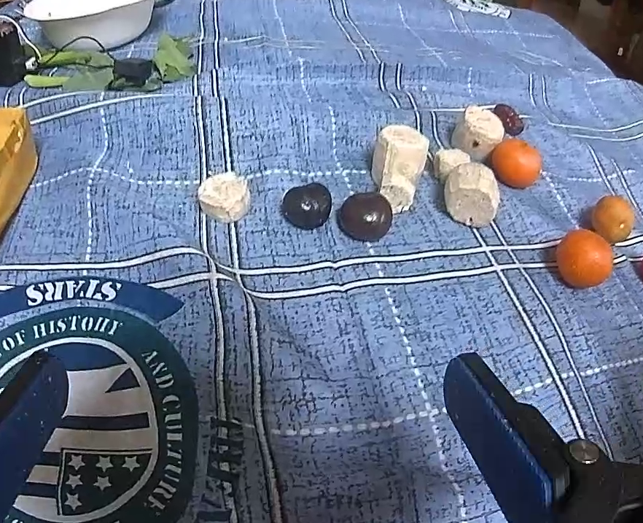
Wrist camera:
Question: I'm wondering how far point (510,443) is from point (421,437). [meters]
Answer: 0.098 meters.

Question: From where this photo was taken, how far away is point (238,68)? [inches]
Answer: 13.3 inches.

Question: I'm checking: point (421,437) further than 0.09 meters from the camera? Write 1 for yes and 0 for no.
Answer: 1

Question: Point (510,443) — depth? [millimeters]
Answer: 78 millimeters.

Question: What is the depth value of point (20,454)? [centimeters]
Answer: 6.9 centimeters.

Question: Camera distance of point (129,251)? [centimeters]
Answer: 21.1 centimeters.

